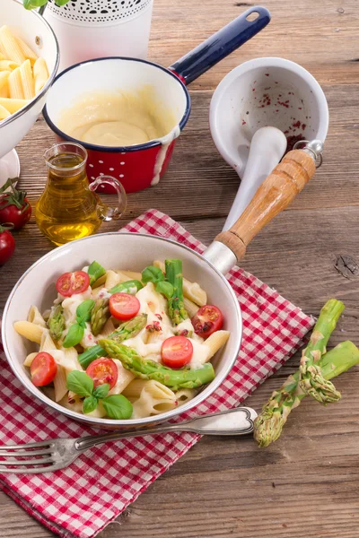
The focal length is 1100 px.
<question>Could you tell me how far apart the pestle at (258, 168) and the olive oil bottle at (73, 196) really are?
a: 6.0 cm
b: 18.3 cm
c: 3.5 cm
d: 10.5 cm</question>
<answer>b</answer>
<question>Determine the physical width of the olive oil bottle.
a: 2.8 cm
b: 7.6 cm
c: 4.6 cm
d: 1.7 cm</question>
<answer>b</answer>
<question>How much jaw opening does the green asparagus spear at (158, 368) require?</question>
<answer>1.2 cm</answer>
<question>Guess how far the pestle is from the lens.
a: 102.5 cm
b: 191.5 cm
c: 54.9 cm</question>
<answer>a</answer>
